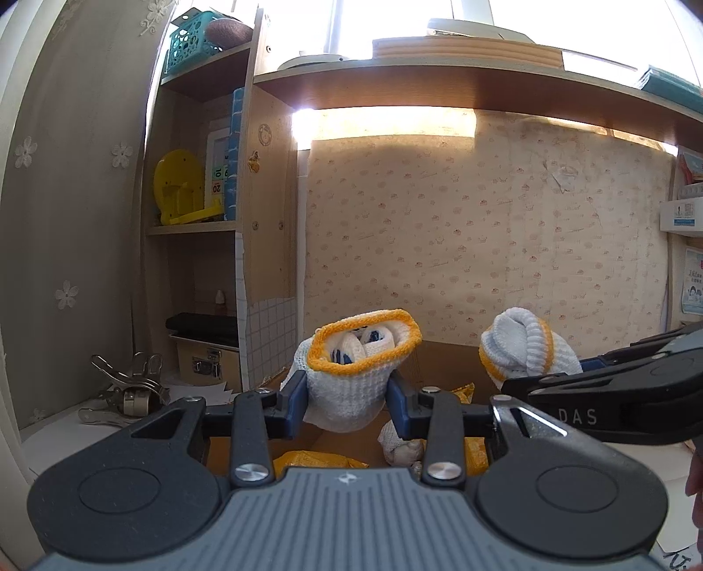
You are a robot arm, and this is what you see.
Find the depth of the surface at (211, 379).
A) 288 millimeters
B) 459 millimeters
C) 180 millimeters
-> B
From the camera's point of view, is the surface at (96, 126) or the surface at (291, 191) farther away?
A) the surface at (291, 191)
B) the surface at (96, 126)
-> A
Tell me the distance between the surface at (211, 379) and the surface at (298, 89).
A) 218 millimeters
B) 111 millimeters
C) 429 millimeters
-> C
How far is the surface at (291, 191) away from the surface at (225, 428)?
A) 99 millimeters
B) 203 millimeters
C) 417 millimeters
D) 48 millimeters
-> C
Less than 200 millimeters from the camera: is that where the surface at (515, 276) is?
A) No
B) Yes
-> A
